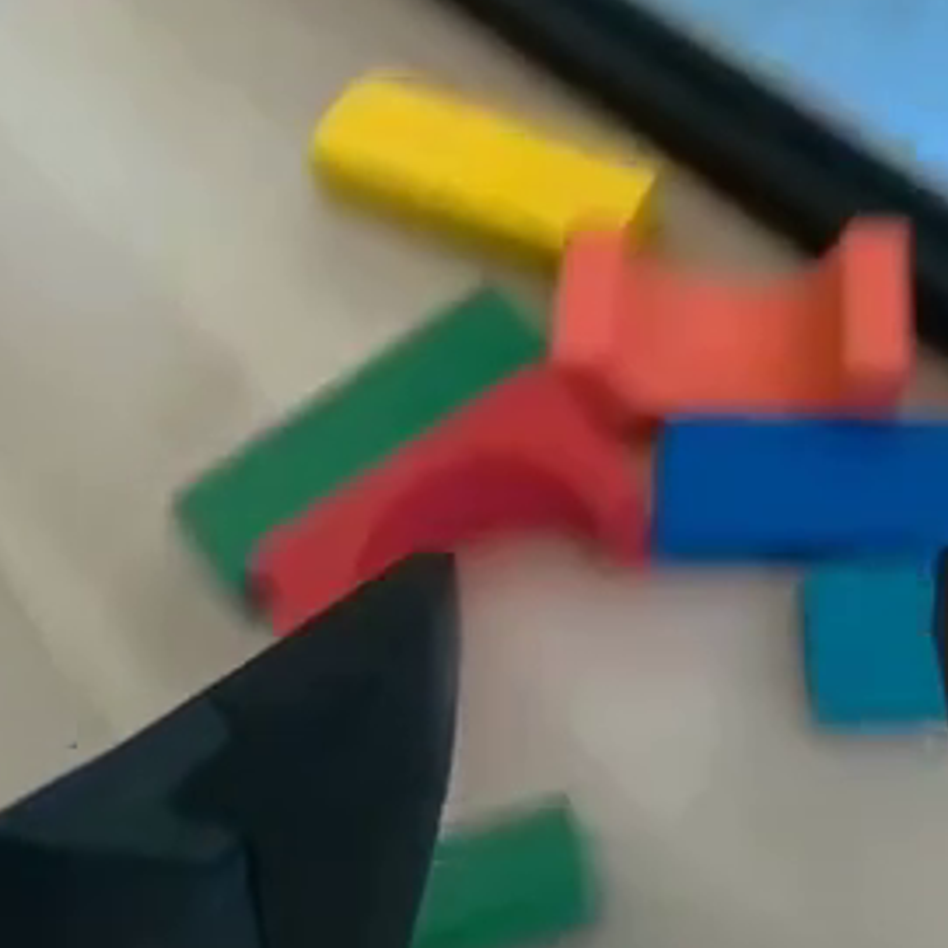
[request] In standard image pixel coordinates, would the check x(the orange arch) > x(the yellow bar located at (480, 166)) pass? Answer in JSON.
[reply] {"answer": "yes"}
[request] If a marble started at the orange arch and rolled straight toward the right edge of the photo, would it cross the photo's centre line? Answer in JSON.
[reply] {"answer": "no"}
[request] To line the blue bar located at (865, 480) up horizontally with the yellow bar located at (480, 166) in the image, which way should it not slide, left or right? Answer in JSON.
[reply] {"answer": "right"}
